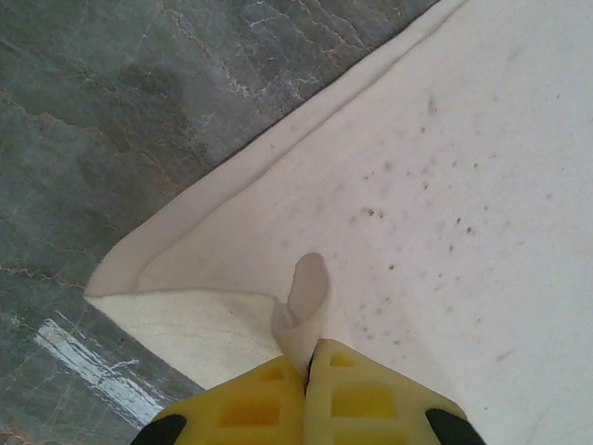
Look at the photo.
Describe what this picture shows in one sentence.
A yellow gripper is pinching the folded edge of a pale cloth with dark spots, which lies on a grey-green stone-like surface.
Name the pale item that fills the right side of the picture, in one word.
Cloth
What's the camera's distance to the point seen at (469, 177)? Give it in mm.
214 mm
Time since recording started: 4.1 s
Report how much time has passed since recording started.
4.1 s
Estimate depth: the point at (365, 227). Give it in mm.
199 mm
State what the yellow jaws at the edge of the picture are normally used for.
Gripping and holding objects
